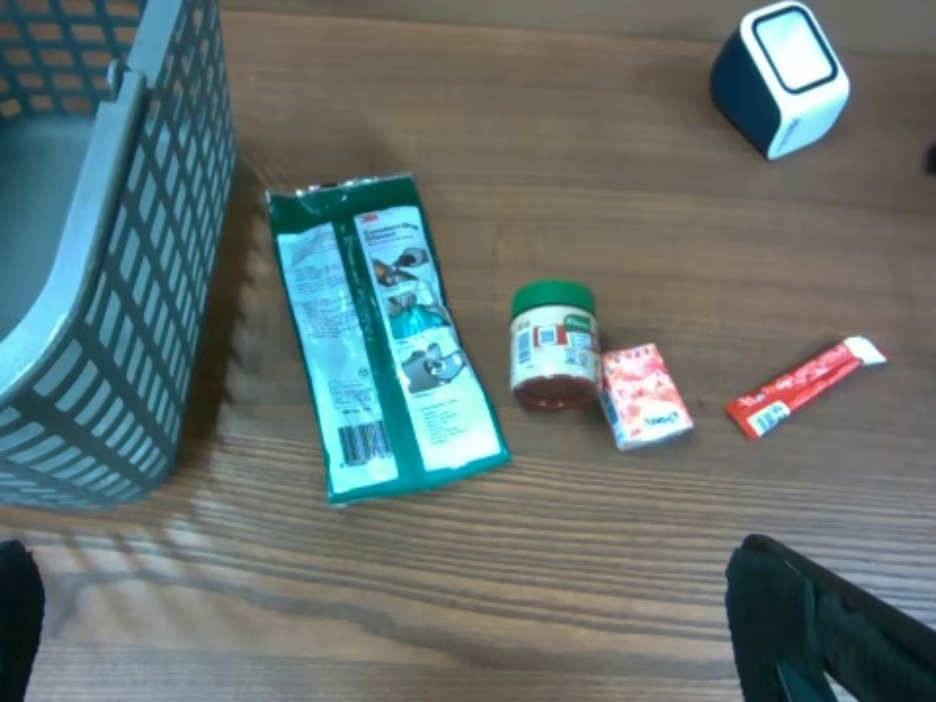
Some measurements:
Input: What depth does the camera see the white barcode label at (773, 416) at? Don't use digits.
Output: twenty inches
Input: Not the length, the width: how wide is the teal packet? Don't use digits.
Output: five inches
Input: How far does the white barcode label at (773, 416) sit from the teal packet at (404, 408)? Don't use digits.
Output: twelve inches
